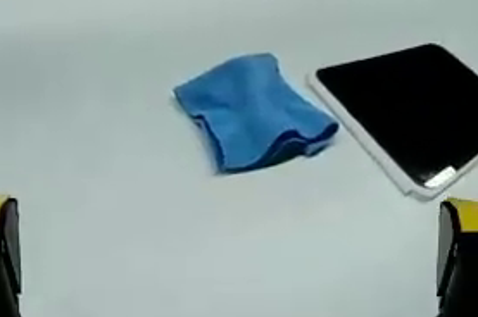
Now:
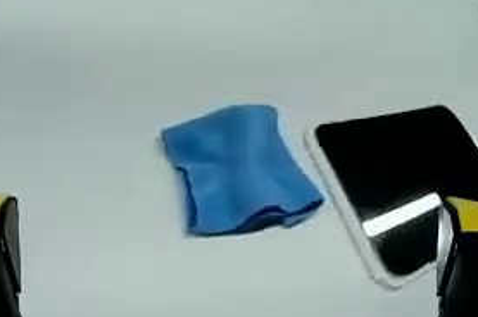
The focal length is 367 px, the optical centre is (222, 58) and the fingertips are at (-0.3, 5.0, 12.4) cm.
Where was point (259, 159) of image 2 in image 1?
[267, 94]
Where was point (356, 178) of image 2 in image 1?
[365, 110]
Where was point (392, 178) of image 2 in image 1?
[401, 106]
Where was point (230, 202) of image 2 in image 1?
[250, 137]
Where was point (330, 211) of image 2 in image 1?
[347, 137]
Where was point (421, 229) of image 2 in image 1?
[443, 142]
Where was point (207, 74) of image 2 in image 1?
[205, 43]
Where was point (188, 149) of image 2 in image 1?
[202, 99]
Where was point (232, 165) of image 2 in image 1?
[243, 105]
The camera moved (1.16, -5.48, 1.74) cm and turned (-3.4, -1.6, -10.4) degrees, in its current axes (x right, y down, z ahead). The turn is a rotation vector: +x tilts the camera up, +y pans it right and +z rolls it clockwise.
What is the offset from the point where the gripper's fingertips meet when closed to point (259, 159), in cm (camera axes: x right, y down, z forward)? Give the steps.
Same point in image 1: (267, 94)
Lens distortion: small
Corrected for the turn = (267, 94) rotated by (3.4, 1.6, 10.4) degrees = (272, 81)
Disparity in y = 81 - 159 = -78 px
Pixels from centre = 81 - 58 = 23 px
Depth = (focal length · move down - pixels from centre · move ahead) / disparity = (367 · (-5.48) - 23 · 1.74) / (-78) = (-2011.16 - 40.02) / (-78) = -2051.18 / (-78) = 26.3 cm
Right of the camera ≈ 2.7 cm
Down from the camera ≈ 7.5 cm
Offset = (right, down, depth) - fingertips = (2.7, 7.5, 26.3) - (-0.3, 5.0, 12.4) = (3.0, 2.5, 13.9) cm
Between the fingers? no
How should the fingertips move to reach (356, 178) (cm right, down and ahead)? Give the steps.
Same point in image 1: (365, 110)
Lens distortion: too large to triangulate
Estimated depth ≈ 28.9 cm
Right of the camera ≈ 11.5 cm
Down from the camera ≈ 10.4 cm
Offset = (right, down, depth) - fingertips = (11.5, 10.4, 28.9) - (-0.3, 5.0, 12.4) = (11.8, 5.4, 16.5) cm
Between the fingers? no
